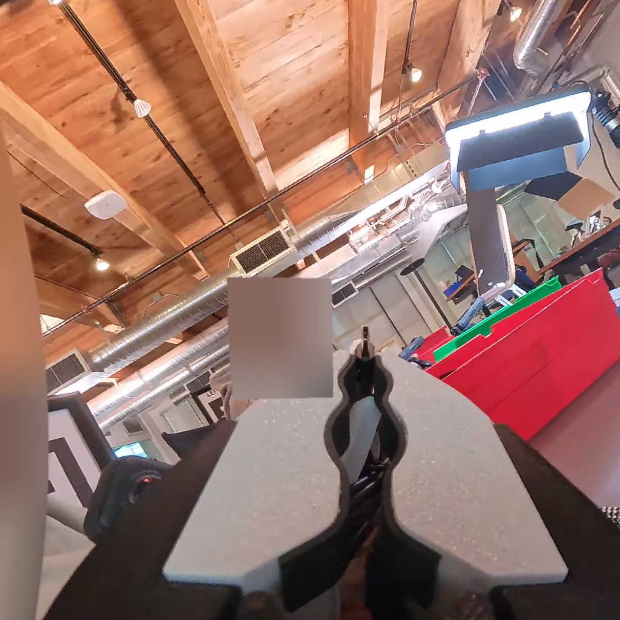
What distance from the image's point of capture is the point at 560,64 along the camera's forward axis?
5120 mm

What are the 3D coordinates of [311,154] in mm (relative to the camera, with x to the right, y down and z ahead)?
(90, -1744, 5293)

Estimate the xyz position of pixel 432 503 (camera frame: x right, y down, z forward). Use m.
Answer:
(0.023, 0.036, 0.068)

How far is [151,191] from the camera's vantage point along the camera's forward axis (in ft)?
14.444

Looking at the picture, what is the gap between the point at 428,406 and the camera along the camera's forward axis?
0.311 feet

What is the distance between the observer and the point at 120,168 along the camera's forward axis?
12.995 ft

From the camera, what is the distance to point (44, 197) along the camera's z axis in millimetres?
3823

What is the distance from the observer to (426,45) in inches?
183.79

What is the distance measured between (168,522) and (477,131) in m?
0.974

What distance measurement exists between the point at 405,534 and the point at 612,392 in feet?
1.362

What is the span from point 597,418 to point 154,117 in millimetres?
3947

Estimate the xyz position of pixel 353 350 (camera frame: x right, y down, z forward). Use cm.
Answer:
(1.5, 1.5, 13.5)

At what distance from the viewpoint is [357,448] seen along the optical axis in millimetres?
131

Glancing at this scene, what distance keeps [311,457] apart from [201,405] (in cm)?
169.4

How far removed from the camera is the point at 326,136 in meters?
5.157

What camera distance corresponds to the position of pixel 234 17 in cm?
332.8
